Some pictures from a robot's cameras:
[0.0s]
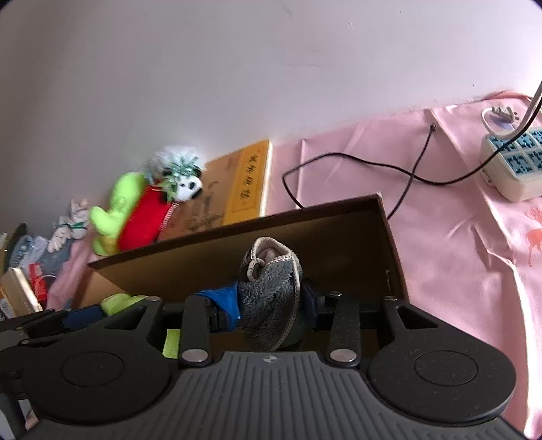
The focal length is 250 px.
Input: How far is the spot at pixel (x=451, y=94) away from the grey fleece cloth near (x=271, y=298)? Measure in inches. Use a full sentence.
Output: A string stretched from the spot at pixel (x=451, y=94) to the grey fleece cloth near (x=271, y=298) would measure 17.5 in.
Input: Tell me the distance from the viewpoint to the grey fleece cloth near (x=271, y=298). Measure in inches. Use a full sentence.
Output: The z-distance from the camera to the grey fleece cloth near (x=271, y=298) is 4.7 in.
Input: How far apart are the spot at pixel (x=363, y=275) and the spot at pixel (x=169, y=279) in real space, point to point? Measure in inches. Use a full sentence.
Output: The distance separating the spot at pixel (x=363, y=275) and the spot at pixel (x=169, y=279) is roughly 7.5 in.
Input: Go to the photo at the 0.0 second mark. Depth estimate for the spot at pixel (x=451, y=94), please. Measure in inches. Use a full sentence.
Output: The spot at pixel (x=451, y=94) appears at a camera distance of 12.3 in.
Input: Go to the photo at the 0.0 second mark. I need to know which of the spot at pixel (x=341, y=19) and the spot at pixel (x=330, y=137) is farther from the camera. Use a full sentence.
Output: From the camera's viewpoint, the farther of the spot at pixel (x=341, y=19) and the spot at pixel (x=330, y=137) is the spot at pixel (x=330, y=137).
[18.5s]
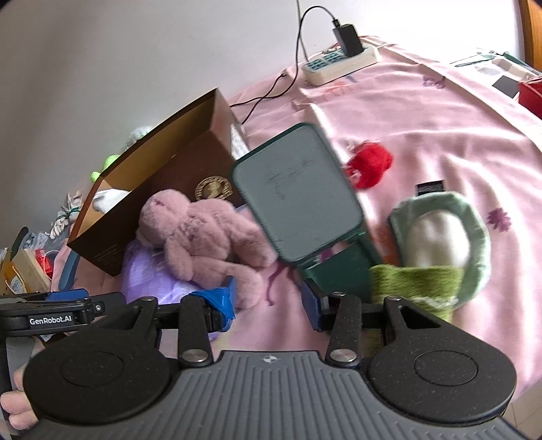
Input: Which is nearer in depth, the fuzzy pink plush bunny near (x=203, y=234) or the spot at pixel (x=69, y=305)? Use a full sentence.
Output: Of the fuzzy pink plush bunny near (x=203, y=234) and the spot at pixel (x=69, y=305), the one in front from the camera's view is the spot at pixel (x=69, y=305).
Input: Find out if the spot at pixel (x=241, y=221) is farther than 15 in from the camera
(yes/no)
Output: no
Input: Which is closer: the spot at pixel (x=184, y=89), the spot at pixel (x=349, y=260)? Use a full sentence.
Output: Comparing the spot at pixel (x=184, y=89) and the spot at pixel (x=349, y=260), the smaller distance from the camera belongs to the spot at pixel (x=349, y=260).
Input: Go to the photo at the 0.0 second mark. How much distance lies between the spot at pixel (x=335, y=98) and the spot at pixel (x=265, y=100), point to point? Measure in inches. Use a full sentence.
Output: As the crow flies, the spot at pixel (x=335, y=98) to the spot at pixel (x=265, y=100) is 4.5 in.
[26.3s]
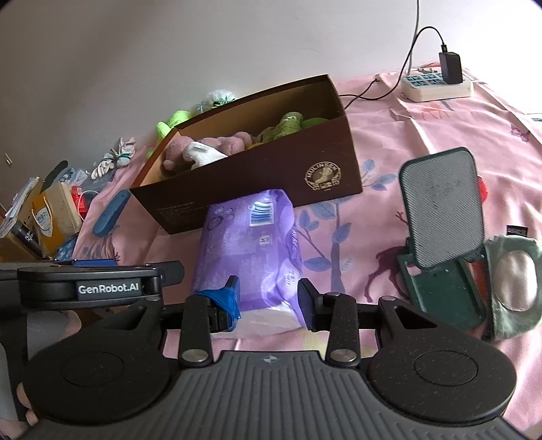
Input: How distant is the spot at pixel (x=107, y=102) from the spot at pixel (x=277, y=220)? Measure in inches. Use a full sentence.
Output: The distance from the spot at pixel (x=277, y=220) to the spot at pixel (x=107, y=102) is 33.0 in.
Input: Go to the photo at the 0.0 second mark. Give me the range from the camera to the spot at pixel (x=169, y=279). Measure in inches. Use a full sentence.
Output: In camera coordinates, the spot at pixel (x=169, y=279) has a depth of 9.6 in.
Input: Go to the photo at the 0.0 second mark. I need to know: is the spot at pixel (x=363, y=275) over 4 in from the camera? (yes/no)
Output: yes
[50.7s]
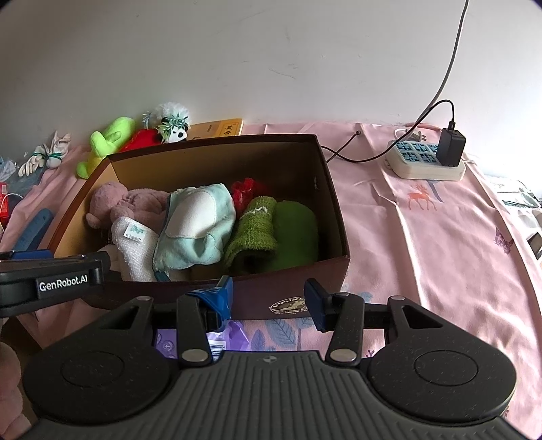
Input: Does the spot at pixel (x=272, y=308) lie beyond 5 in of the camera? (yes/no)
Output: yes
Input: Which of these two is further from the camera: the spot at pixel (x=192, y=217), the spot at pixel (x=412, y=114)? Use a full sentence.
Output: As for the spot at pixel (x=192, y=217) and the spot at pixel (x=412, y=114), the farther away is the spot at pixel (x=412, y=114).
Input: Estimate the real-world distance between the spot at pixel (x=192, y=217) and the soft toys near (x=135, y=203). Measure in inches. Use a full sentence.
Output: A string stretched from the spot at pixel (x=192, y=217) to the soft toys near (x=135, y=203) would measure 4.0 in.
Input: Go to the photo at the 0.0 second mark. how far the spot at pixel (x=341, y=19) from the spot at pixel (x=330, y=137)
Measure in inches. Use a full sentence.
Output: The distance from the spot at pixel (x=341, y=19) to the spot at pixel (x=330, y=137) is 7.6 in.
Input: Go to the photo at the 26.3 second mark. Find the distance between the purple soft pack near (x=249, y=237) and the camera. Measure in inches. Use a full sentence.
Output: From the lens, the purple soft pack near (x=249, y=237) is about 9.7 in away.
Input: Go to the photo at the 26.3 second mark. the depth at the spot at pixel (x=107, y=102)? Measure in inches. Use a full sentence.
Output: The z-distance from the camera to the spot at pixel (x=107, y=102) is 27.0 in.
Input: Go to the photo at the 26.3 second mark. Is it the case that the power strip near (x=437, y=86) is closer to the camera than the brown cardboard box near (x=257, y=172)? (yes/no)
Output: no
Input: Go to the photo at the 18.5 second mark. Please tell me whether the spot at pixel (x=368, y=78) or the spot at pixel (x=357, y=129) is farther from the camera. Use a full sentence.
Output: Checking the spot at pixel (x=368, y=78) against the spot at pixel (x=357, y=129), the farther from the camera turns out to be the spot at pixel (x=368, y=78).
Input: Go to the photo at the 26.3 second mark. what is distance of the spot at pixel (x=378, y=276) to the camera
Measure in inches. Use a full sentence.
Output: The depth of the spot at pixel (x=378, y=276) is 9.1 in.
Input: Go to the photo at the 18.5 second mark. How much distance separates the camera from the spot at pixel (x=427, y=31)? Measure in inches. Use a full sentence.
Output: The depth of the spot at pixel (x=427, y=31) is 21.0 in.
